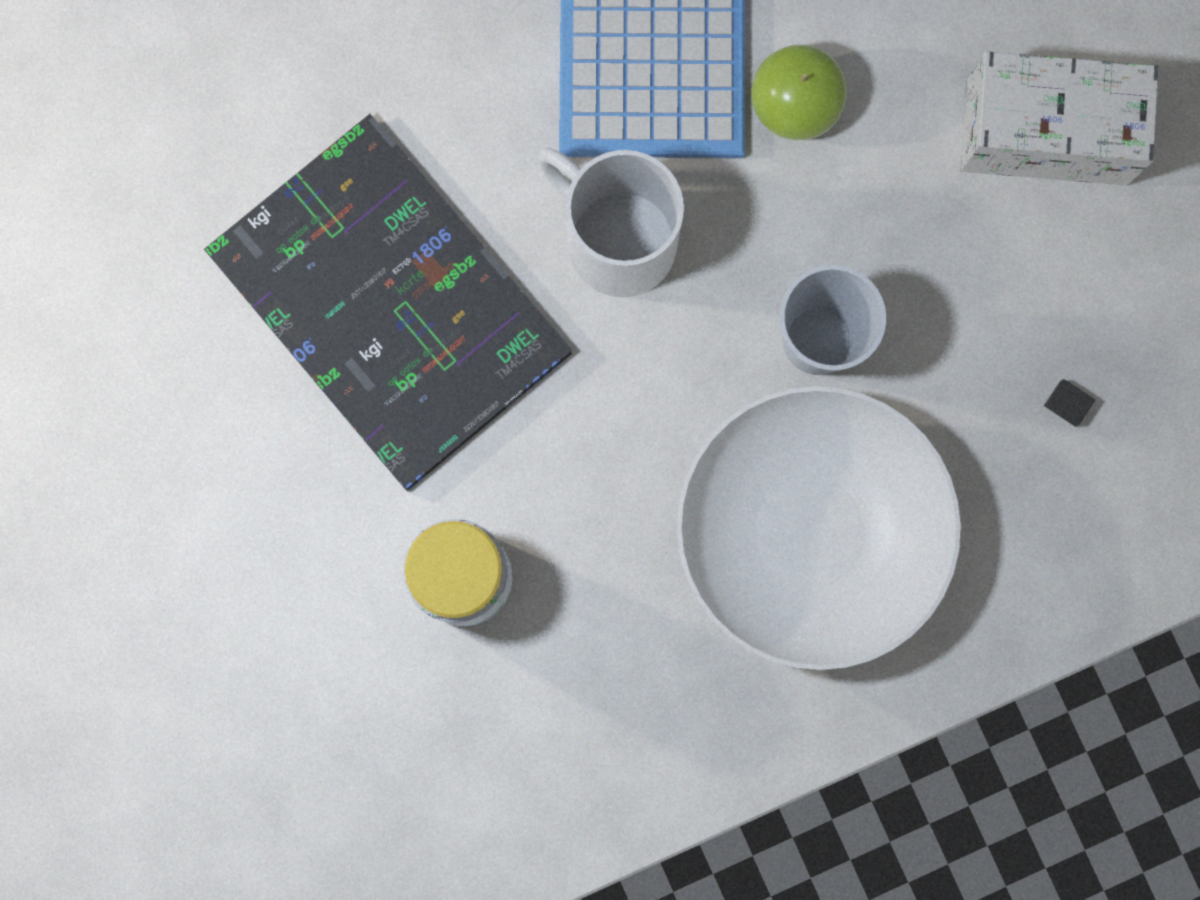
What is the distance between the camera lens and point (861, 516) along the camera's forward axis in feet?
4.63

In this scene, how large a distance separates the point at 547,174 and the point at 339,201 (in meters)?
0.15

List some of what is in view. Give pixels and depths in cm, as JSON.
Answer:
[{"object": "book", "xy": [388, 301], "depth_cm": 141.3}, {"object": "box", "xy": [1059, 118], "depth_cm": 137.3}]

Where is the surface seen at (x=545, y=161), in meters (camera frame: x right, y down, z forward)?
(-0.036, -0.192, 1.358)

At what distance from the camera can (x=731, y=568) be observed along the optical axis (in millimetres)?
1399

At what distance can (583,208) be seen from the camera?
1.42m

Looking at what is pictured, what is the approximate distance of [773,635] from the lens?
1381 mm

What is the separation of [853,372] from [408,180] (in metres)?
0.34

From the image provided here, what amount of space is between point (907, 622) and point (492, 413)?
1.034ft

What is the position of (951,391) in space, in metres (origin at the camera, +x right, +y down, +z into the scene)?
(0.245, -0.041, 1.425)

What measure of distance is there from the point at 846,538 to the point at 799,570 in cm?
3.9

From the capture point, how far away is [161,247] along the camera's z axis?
143.4 cm

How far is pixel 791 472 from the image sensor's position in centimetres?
141.3

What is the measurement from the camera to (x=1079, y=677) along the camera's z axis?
7.676ft

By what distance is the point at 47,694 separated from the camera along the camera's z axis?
1.40 m
